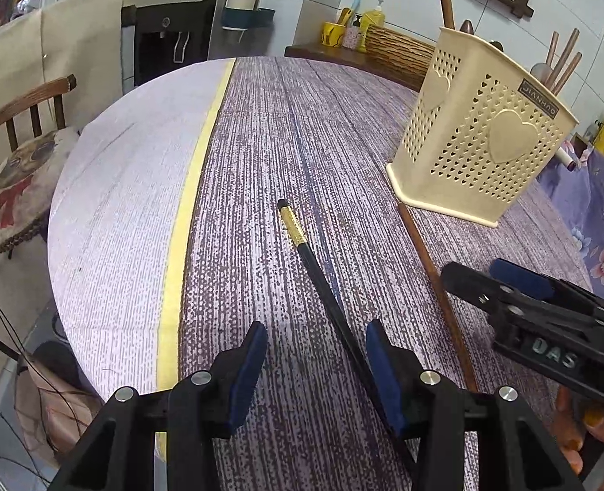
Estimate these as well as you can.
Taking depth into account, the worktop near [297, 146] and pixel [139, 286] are 7 inches apart.
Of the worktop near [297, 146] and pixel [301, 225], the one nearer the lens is pixel [301, 225].
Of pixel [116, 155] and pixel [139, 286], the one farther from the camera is pixel [116, 155].
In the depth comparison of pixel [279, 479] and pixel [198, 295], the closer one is pixel [279, 479].
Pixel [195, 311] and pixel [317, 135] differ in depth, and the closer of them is pixel [195, 311].
